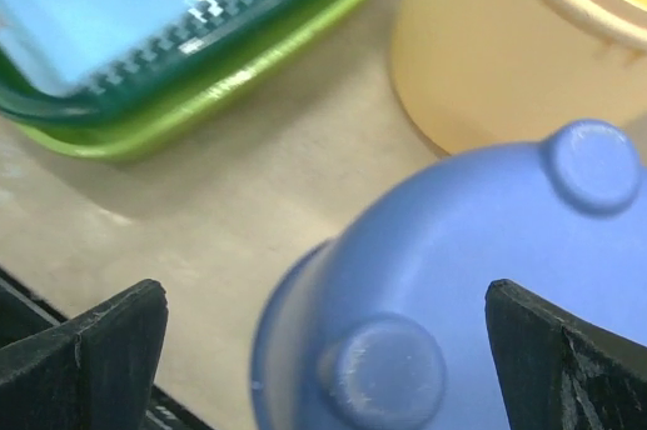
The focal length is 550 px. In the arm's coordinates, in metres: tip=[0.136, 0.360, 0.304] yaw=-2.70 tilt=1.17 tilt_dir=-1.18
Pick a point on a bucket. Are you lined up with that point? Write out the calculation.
Bucket: at (566, 20)
Where the gripper would land if it went straight down: (310, 312)
Gap right in the picture ≈ 0.132 m
Gap up in the picture ≈ 0.155 m
Picture right, in the arm's axes = (cos(yaw), sin(yaw)) = (cos(-2.70), sin(-2.70)) = (-0.904, -0.427)
Picture up, in the arm's axes = (-sin(yaw), cos(yaw)) = (0.427, -0.904)
Move = gap right * picture right + gap up * picture up = 0.132 * (-0.904, -0.427) + 0.155 * (0.427, -0.904) = (-0.053, -0.196) m
Target = tip + move = (0.136, 0.360) + (-0.053, -0.196) = (0.083, 0.164) m
Length of the move = sqrt((-0.053)^2 + (-0.196)^2) = 0.203 m
Lined up (within 0.02 m)? 0.203 >= 0.02, so no
